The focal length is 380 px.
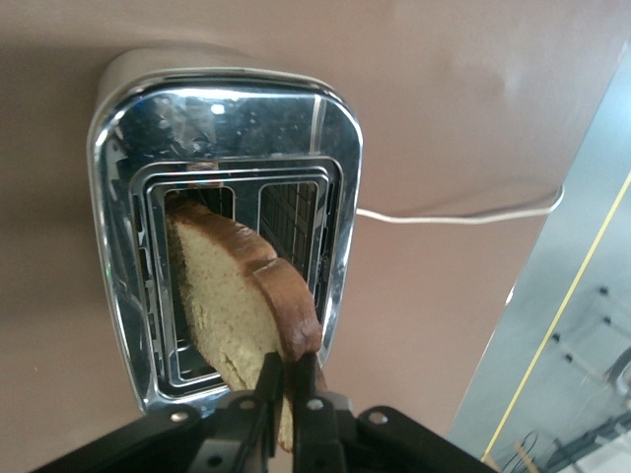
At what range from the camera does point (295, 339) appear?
0.147 m

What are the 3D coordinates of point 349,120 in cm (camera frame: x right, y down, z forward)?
(1.8, -6.9, 22.3)

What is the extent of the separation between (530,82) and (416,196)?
0.220 metres

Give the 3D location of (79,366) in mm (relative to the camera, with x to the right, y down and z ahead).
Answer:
(-267, 143, 423)

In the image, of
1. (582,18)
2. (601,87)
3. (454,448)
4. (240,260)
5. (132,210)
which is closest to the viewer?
(454,448)

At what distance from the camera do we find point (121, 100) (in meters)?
0.173

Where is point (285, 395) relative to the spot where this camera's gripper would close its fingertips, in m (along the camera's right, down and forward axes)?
(-0.002, 0.000, -0.019)

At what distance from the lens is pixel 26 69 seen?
0.943 ft

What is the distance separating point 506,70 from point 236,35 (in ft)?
1.157

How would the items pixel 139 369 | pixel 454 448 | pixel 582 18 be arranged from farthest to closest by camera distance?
pixel 582 18, pixel 139 369, pixel 454 448

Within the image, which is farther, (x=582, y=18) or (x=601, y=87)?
(x=601, y=87)

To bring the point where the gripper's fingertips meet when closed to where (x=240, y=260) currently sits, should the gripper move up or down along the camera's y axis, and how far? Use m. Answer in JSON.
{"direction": "up", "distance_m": 0.050}

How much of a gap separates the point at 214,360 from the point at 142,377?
59mm

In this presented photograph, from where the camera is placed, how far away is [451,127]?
495 millimetres

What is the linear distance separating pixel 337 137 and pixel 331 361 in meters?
0.469

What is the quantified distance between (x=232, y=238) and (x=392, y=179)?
35.5 cm

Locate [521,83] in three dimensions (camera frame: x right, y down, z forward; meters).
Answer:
(0.274, -0.209, 0.510)

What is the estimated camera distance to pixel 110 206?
0.191 meters

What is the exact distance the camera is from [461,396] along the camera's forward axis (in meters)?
0.889

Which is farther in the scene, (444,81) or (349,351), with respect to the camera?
(349,351)

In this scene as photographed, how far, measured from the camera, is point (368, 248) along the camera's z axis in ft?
1.750

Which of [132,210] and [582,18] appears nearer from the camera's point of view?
[132,210]

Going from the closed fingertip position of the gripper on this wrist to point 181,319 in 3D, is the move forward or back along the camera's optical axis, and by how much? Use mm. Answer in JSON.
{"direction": "forward", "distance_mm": 80}

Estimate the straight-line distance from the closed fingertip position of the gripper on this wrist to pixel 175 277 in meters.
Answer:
0.108

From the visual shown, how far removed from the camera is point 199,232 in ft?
0.622

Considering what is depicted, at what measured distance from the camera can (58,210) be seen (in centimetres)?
34.1

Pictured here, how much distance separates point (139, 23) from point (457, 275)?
57.2cm
